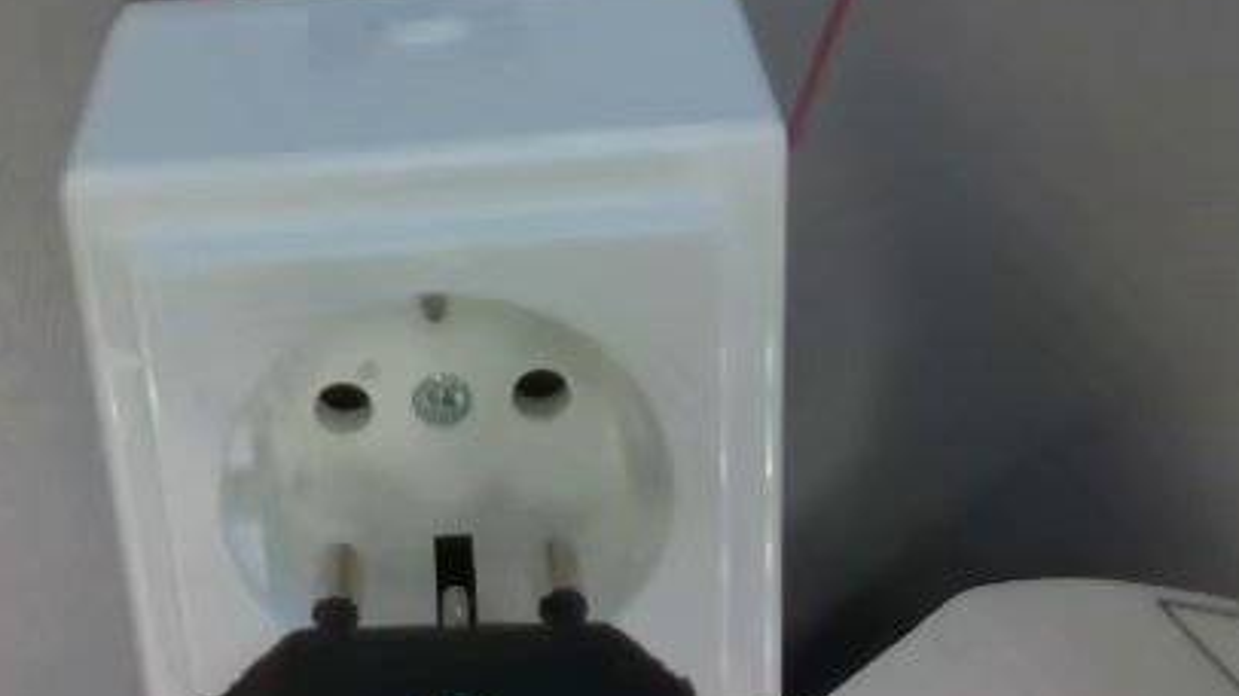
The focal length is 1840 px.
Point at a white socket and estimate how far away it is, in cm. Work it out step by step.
Pixel: (462, 193)
Edges: (97, 375), (779, 335)
Span in the image = √((779 - 97)² + (375 - 335)²) = 683 px
Actual span ≈ 5.8 cm
Distance = focal length × actual span / span in the image = 1840 × 5.8 / 683 = 15.6 cm
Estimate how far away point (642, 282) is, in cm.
15.3
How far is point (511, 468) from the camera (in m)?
0.18
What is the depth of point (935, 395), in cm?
21.6
